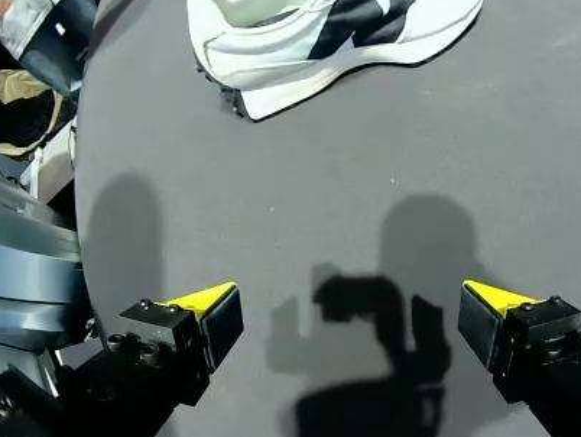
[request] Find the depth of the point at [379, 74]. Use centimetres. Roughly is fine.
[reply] approximately 25 cm
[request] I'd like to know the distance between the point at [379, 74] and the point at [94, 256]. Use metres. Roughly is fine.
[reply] approximately 0.36 m
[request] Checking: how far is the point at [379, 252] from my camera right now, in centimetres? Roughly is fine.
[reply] approximately 22 cm
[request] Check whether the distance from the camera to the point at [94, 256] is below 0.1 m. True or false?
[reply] false
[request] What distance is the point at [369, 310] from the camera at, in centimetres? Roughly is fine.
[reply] approximately 21 cm
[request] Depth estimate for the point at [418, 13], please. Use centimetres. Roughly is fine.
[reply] approximately 20 cm
